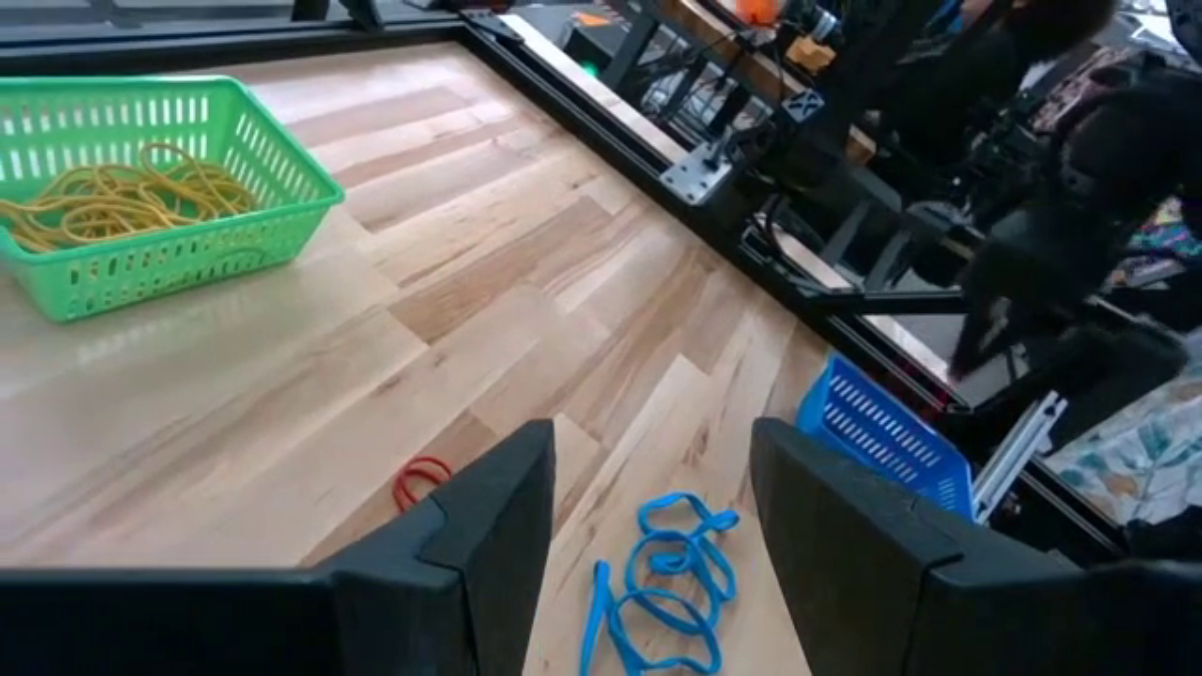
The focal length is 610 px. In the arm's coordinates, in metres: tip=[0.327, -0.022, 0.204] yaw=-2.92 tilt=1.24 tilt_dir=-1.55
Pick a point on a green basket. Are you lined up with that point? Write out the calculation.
Green basket: at (77, 121)
Where the gripper would land if lowered straight down: below the image
Offset right in the image ≈ -0.231 m
Offset up in the image ≈ 0.242 m
Image right, in the arm's axes = (cos(yaw), sin(yaw)) = (cos(-2.92), sin(-2.92)) = (-0.976, -0.220)
Image up, in the arm's axes = (-sin(yaw), cos(yaw)) = (0.220, -0.976)
Move = offset right × image right + offset up × image up = -0.231 × (-0.976, -0.220) + 0.242 × (0.220, -0.976) = (0.279, -0.185) m
Goal = tip + move = (0.327, -0.022) + (0.279, -0.185) = (0.606, -0.207) m
Length of the move = √(0.279² + (-0.185)²) = 0.335 m
Lined up (within 0.02 m)? 0.335 ≥ 0.02, so no
